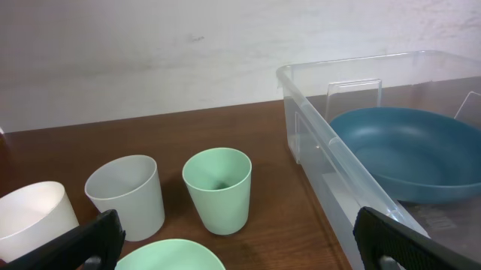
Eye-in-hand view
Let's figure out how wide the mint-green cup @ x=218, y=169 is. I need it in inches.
2.5 inches
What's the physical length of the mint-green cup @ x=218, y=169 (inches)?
4.0 inches
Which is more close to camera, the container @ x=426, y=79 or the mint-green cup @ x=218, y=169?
The mint-green cup
